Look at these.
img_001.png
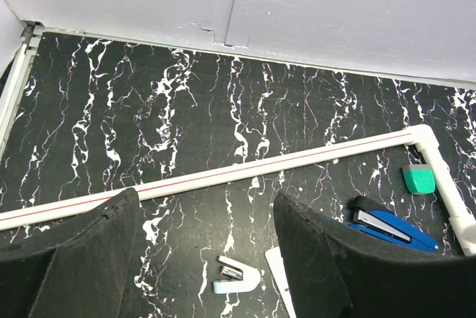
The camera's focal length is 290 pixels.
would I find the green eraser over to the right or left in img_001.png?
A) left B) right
B) right
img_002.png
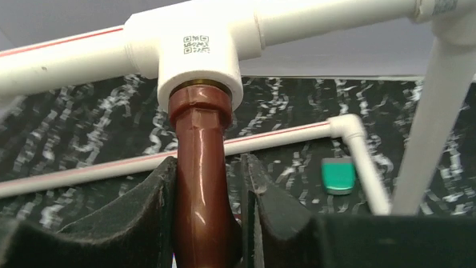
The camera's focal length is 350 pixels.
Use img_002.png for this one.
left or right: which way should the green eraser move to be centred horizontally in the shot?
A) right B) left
B) left
